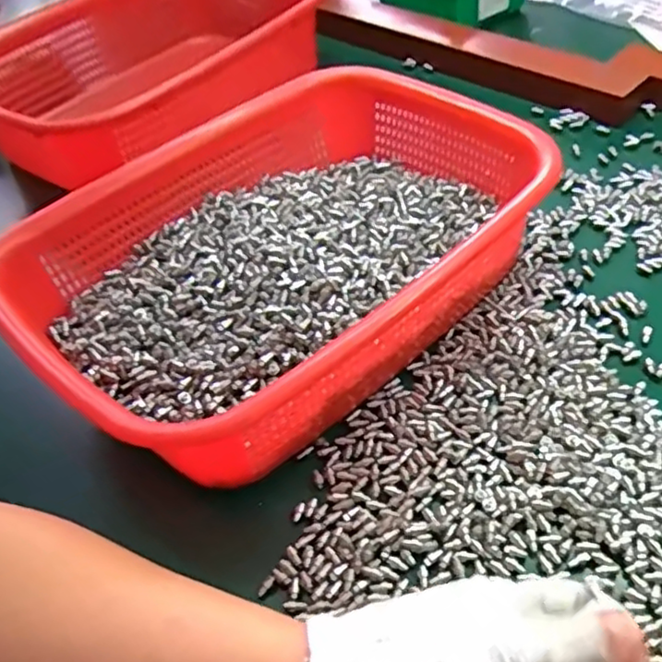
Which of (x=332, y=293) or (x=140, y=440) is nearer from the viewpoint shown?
(x=140, y=440)

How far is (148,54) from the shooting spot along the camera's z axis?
690mm

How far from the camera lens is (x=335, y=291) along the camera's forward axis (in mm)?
366

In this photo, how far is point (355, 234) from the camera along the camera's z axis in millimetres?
406

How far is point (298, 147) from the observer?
1.560ft

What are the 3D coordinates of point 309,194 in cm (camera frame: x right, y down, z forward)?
(-1.2, -8.5, 43.9)

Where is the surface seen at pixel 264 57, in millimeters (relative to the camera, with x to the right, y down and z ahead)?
(-50, -212, 557)

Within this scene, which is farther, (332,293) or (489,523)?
(332,293)

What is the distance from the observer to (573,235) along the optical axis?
16.84 inches

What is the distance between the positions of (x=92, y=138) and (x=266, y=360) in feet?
0.75

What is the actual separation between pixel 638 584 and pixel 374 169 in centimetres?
32.1

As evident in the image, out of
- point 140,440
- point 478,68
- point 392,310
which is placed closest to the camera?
point 140,440

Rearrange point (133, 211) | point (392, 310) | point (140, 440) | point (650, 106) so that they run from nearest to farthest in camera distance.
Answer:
1. point (140, 440)
2. point (392, 310)
3. point (133, 211)
4. point (650, 106)

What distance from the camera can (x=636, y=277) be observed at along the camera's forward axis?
1.295 ft

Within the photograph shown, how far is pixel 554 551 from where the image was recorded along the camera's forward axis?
0.28 m

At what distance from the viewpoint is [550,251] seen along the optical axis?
0.42m

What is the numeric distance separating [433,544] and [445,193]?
238 millimetres

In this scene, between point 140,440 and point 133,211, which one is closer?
point 140,440

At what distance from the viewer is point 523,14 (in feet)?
2.23

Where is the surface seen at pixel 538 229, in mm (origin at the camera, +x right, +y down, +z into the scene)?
(135, -66, 433)

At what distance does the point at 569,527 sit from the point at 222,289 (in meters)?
0.22

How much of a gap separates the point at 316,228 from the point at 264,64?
0.22m

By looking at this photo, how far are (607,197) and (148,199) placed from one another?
294mm
